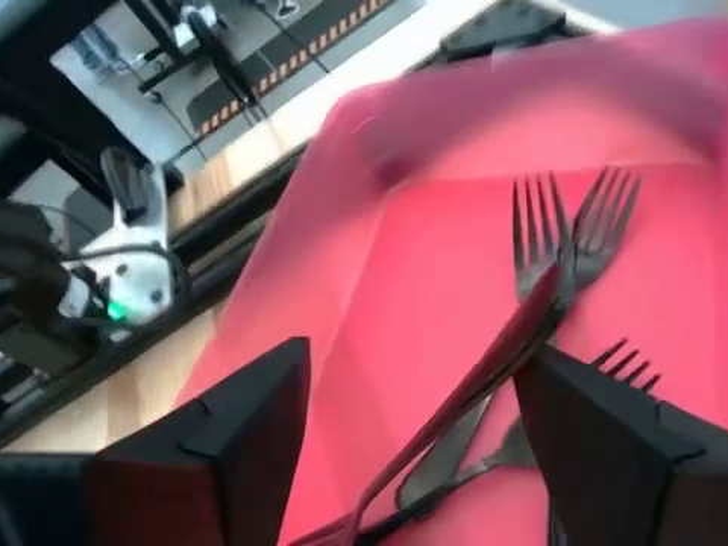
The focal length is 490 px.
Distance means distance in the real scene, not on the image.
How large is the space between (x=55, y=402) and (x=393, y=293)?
244 millimetres

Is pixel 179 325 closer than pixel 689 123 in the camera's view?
No

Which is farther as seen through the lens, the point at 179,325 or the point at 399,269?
the point at 179,325

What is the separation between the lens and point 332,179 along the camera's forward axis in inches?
10.57

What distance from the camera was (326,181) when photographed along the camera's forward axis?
0.264 meters

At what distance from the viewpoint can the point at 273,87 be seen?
2.466 meters

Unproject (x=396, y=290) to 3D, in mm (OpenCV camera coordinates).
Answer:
(17, 9, 261)

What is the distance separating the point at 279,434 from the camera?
82mm

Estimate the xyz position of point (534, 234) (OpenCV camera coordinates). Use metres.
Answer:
(0.081, -0.018, 0.234)

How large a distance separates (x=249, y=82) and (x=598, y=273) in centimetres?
114.3

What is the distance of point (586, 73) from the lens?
8.58 inches

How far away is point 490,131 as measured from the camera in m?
0.261

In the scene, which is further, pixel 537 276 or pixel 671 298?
pixel 537 276

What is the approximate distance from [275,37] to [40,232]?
9.713 ft

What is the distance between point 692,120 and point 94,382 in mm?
369

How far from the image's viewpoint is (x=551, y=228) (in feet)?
0.762

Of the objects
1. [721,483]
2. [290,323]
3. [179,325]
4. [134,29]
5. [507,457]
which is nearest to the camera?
[721,483]

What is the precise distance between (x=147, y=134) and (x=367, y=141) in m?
2.805

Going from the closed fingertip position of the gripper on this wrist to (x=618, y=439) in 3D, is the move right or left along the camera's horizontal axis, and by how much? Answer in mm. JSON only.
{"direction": "right", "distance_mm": 25}

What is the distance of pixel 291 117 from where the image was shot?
42.2cm

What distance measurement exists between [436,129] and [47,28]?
23.67 inches

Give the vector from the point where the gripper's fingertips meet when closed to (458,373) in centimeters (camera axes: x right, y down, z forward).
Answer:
(3.1, 2.5, 10.9)

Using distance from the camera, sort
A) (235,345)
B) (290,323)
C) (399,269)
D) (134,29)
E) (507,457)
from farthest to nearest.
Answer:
(134,29) → (399,269) → (290,323) → (235,345) → (507,457)

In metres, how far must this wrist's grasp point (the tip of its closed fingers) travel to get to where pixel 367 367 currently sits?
0.137

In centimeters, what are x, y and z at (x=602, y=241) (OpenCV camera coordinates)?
(10.6, -1.4, 21.6)

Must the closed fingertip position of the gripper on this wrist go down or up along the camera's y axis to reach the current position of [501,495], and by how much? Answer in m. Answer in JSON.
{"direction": "down", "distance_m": 0.063}

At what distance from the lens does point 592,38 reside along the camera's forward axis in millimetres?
206
